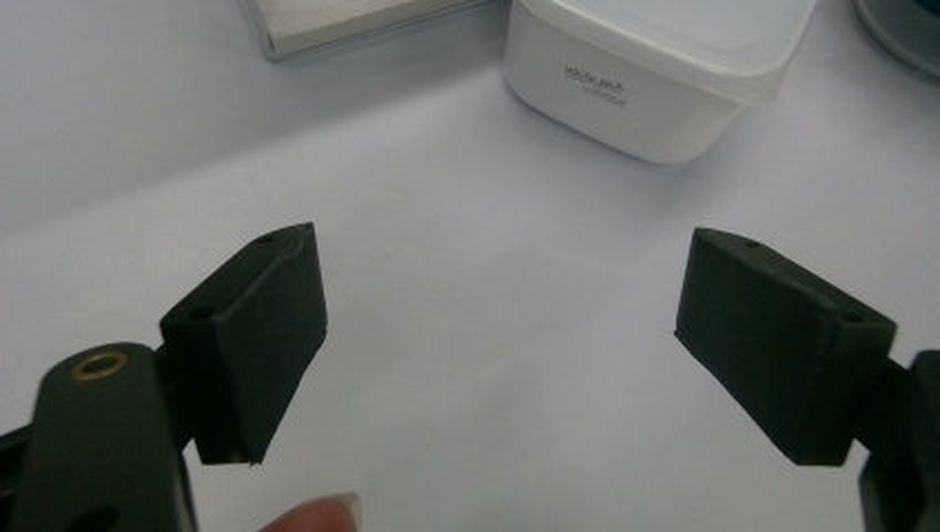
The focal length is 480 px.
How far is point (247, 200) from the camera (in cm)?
20.4
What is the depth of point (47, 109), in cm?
21.7
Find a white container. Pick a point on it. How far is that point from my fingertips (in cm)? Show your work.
Where the fingertips would meet: pixel (491, 245), depth ≈ 10.8 cm
White container: pixel (652, 76), depth ≈ 17.9 cm
Ahead = object depth - fingertip depth = 17.9 - 10.8 = 7.1 cm
Right of the fingertips ≈ 6.4 cm
Down from the fingertips ≈ -6.6 cm
Straight-line distance = √(ahead² + right² + down²) = √(7.1² + 6.4² + (-6.6)²) = 11.6 cm
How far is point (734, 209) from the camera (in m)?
0.218
